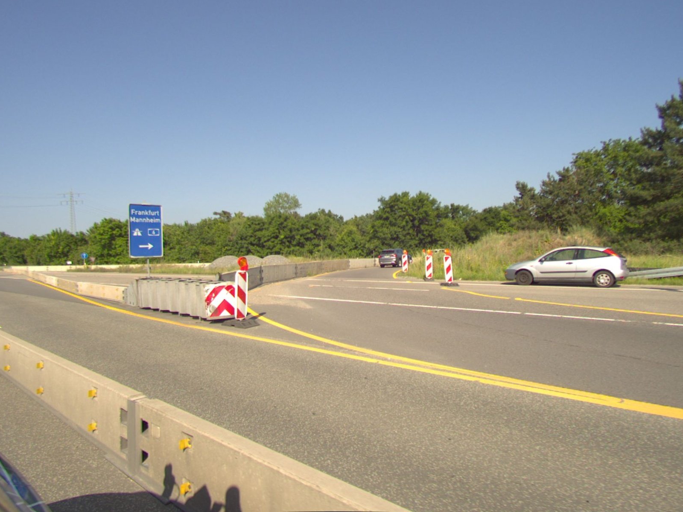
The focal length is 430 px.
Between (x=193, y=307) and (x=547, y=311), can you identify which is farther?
(x=193, y=307)

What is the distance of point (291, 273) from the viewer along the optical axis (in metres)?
24.3

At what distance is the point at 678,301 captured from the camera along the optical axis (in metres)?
10.0

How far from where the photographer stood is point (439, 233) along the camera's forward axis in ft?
224

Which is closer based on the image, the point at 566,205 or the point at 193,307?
the point at 193,307

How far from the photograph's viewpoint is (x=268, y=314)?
10.8m

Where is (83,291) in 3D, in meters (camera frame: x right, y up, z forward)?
(-10.70, -1.43, 17.62)

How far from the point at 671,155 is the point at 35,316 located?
36472 millimetres

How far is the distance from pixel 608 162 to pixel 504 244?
2065 centimetres

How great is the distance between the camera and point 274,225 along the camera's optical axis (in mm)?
66433

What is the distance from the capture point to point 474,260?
26205 mm

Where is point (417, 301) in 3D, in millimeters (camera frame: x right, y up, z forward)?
(2123, -1244, 11925)

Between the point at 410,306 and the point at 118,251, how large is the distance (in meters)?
75.6

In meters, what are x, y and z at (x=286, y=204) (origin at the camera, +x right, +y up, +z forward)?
(-9.59, 8.70, 73.50)

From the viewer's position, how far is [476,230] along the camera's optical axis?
6815cm

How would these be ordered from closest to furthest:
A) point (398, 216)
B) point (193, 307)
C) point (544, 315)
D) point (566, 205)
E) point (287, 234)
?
point (544, 315), point (193, 307), point (566, 205), point (287, 234), point (398, 216)

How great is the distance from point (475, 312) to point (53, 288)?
23928mm

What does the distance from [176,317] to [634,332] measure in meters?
9.89

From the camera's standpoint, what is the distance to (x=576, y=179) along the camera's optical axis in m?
40.0

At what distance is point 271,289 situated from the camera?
58.6ft

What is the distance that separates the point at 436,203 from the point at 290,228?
23763 mm

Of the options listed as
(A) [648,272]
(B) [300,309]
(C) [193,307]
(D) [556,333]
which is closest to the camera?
(D) [556,333]

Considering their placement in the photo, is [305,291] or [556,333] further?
[305,291]
